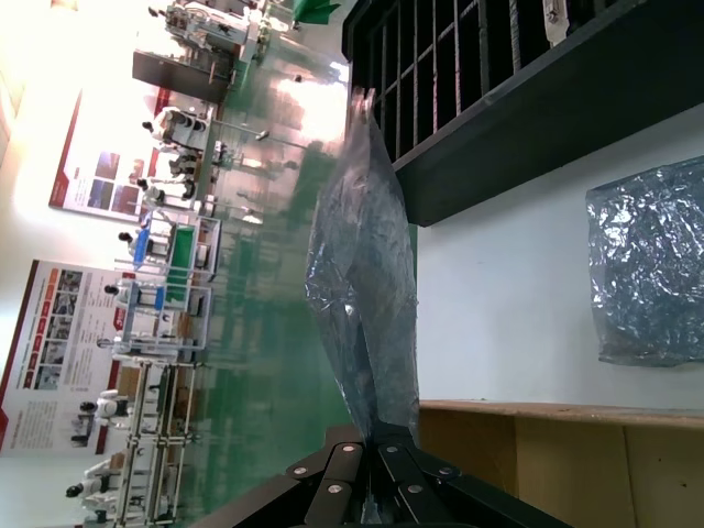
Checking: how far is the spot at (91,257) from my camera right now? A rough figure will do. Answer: It's roughly 6.6m from the lens.
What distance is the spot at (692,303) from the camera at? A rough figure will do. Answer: It's about 0.3m away.
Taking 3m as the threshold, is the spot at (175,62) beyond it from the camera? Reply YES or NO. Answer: YES.
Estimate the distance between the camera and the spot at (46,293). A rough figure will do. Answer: Roughly 6.3m from the viewpoint.
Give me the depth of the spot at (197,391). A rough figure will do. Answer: Maybe 6.2m.
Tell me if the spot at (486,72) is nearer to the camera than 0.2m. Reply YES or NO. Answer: NO.
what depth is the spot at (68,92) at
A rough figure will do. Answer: The depth is 6.7m.
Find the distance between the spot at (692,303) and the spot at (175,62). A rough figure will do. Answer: ~7.8m
